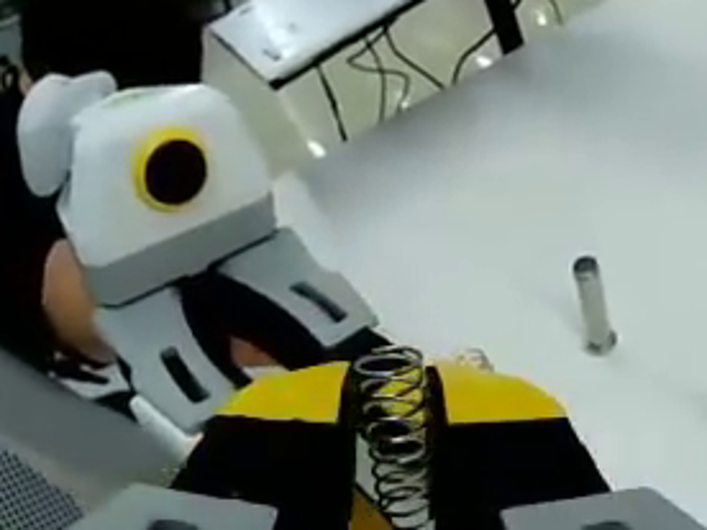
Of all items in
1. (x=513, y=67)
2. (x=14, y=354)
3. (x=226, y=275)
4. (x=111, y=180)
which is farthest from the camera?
(x=513, y=67)

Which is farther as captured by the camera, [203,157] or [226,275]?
[226,275]

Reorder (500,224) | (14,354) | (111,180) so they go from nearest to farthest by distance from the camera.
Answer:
(111,180)
(14,354)
(500,224)

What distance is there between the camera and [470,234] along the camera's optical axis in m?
0.365

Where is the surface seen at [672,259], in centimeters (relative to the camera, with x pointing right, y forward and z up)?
(17.7, 26.7, -0.6)

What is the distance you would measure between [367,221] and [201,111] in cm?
27.0

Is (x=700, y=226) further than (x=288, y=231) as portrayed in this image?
Yes

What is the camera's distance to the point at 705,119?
333 mm

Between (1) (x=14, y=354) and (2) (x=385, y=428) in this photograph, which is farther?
(1) (x=14, y=354)

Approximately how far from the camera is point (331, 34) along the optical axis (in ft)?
1.253

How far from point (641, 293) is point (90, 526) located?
0.907ft

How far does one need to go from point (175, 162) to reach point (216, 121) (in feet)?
0.066

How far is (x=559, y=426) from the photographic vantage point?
0.281 ft

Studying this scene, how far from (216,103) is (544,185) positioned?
0.268 meters

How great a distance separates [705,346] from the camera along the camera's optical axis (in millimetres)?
220

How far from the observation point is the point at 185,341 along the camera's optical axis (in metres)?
0.171

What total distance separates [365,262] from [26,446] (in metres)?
0.260

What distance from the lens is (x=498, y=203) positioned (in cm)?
37.8

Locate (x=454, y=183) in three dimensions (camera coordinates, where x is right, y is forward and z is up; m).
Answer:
(0.080, 0.418, 0.064)

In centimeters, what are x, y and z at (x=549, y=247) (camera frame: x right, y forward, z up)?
(12.1, 32.1, 0.7)

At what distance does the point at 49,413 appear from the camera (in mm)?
267

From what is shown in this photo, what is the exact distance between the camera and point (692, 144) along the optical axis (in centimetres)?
32.2

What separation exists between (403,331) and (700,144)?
242 mm
